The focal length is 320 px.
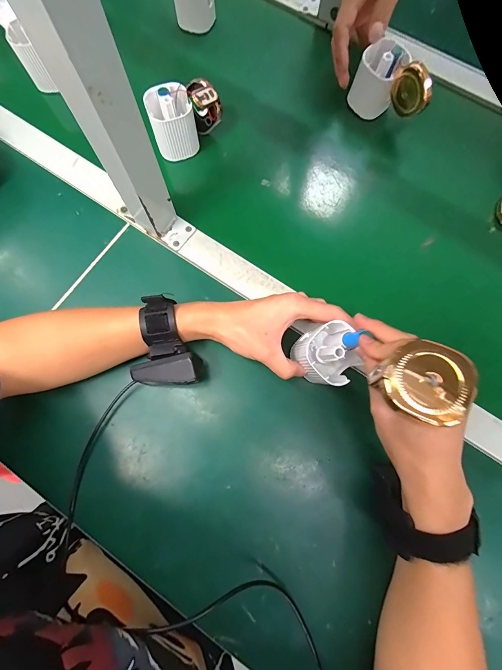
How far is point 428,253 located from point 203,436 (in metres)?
0.424

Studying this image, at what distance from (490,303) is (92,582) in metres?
0.591

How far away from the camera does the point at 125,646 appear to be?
214 millimetres

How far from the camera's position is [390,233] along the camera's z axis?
1.624ft

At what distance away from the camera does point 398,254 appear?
0.506 meters

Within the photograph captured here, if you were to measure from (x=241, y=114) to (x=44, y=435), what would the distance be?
490mm

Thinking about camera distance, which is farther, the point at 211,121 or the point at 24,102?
the point at 24,102

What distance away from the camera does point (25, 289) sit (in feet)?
1.280

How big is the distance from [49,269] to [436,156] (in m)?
0.547

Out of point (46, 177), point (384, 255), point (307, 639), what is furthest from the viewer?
point (384, 255)

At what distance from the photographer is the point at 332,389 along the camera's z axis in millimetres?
343

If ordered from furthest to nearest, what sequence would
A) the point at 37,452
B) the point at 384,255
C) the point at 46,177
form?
1. the point at 384,255
2. the point at 46,177
3. the point at 37,452

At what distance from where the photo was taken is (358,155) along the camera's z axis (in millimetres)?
467

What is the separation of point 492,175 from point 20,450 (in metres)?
0.678

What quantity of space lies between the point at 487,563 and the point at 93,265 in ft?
1.767

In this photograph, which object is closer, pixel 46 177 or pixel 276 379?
pixel 276 379

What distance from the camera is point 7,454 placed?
322mm

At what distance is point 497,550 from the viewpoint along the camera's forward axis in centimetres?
32.4

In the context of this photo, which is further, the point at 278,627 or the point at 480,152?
the point at 480,152

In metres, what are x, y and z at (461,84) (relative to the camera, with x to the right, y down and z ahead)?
(0.305, -0.362, 0.459)

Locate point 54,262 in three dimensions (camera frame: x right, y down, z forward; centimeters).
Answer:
(-24.5, -9.0, 39.6)

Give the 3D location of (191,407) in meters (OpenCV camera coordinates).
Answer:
(-0.066, 0.081, 0.351)

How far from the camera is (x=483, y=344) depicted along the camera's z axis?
0.452 metres
